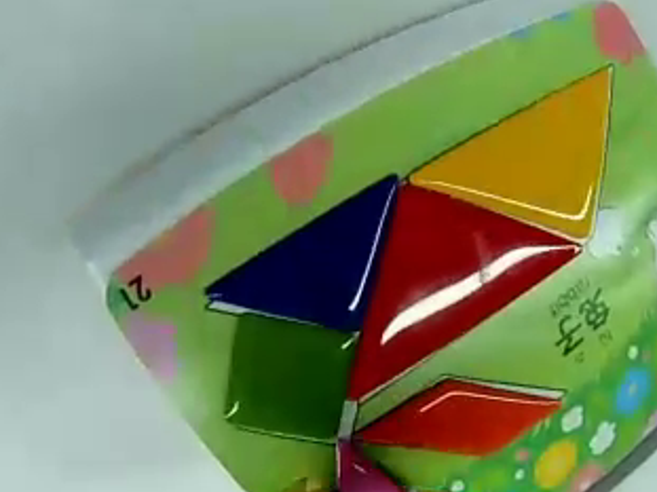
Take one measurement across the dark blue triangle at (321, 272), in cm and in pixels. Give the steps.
Real size: about 3.2 cm
Endpoints: (297, 231), (356, 331)
Size in the image = sqrt((356 - 297)^2 + (331 - 231)^2) = 116 px
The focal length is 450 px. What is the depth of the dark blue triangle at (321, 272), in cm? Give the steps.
Distance = focal length * real size / size in the image = 450 * 3.2 / 116 = 12.4 cm
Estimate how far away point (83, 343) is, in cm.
13.5
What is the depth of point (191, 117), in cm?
13.3
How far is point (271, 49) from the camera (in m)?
0.13
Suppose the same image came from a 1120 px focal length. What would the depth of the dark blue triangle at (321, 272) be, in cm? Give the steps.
Distance = focal length * real size / size in the image = 1120 * 3.2 / 116 = 30.9 cm
